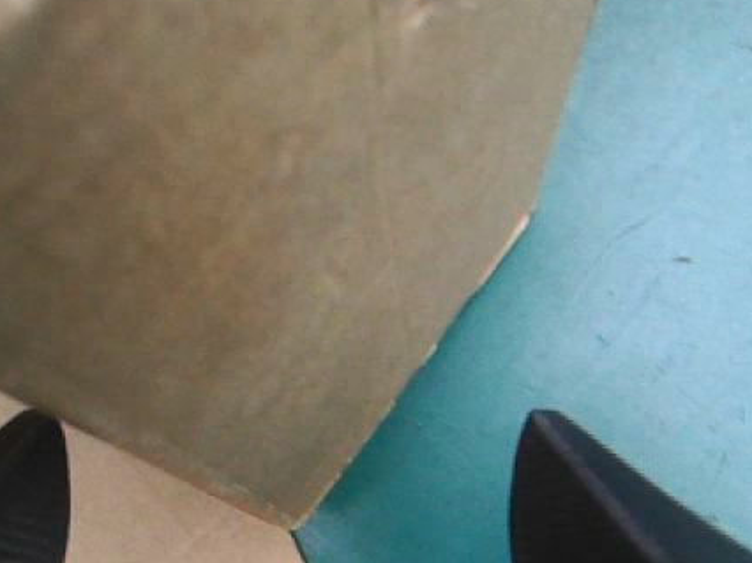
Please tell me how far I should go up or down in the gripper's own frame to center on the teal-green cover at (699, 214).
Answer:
Up 0.4 centimeters.
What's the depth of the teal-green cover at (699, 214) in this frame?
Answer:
Roughly 21.5 centimeters.
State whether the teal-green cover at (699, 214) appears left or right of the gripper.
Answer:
Right.
